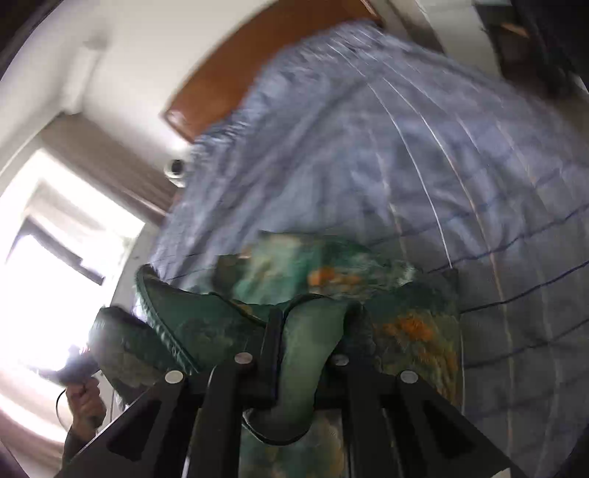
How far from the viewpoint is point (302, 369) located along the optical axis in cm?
7.7

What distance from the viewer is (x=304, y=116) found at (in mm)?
634

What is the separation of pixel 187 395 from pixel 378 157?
372 mm

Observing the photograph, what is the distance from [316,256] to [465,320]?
0.581 ft

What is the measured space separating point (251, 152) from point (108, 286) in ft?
8.543

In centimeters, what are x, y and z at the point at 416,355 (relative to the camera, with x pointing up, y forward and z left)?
(-6.7, 12.2, -8.4)

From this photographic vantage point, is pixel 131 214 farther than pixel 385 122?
Yes

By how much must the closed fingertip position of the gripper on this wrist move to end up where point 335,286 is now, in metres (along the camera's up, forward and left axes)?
(0.004, 0.091, -0.045)

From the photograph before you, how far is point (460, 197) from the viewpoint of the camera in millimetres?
196

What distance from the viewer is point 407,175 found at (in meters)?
0.261

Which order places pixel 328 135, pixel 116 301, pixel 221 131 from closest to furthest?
pixel 328 135 < pixel 221 131 < pixel 116 301

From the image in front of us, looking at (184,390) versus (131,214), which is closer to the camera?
(184,390)

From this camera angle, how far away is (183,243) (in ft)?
2.403

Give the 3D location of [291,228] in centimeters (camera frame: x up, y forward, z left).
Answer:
(4.4, 38.3, -0.4)

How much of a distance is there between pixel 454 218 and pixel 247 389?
0.247m

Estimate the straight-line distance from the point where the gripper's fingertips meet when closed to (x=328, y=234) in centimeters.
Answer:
20.8

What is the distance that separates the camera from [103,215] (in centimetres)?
197.9

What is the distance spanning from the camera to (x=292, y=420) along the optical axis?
0.065 metres

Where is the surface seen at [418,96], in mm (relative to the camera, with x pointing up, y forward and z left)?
(327, 322, -266)

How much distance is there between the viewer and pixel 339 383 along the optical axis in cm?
7.2

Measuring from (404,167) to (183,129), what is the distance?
2000 millimetres

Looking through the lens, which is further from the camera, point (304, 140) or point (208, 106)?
point (208, 106)

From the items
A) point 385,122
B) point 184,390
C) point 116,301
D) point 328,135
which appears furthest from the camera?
point 116,301

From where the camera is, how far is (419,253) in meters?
0.207

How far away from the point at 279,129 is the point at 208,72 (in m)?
1.204

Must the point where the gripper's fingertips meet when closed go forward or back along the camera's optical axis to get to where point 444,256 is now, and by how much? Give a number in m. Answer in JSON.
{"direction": "forward", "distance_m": 0.057}

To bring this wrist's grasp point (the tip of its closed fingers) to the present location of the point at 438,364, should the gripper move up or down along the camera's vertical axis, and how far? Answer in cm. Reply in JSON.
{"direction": "down", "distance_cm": 3.9}
